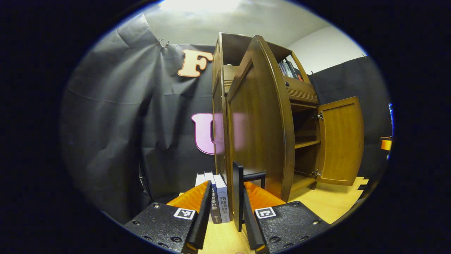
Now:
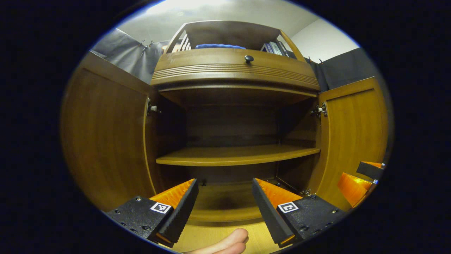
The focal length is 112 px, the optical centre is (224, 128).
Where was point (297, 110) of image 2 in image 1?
[301, 116]
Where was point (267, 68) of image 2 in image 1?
[294, 91]
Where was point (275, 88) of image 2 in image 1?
[298, 103]
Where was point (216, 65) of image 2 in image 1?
hidden
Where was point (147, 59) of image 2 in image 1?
[165, 61]
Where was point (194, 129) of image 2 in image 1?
hidden
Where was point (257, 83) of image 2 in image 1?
[290, 100]
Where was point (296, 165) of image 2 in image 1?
[302, 155]
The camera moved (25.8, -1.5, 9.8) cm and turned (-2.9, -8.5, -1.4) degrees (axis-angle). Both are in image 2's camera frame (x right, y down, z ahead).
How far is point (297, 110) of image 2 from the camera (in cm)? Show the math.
In image 1: (301, 116)
Lens distortion: too large to triangulate
Estimated depth: about 41.4 cm
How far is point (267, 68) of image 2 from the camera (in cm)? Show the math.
In image 1: (294, 91)
Lens distortion: too large to triangulate
Estimated depth: about 25.7 cm
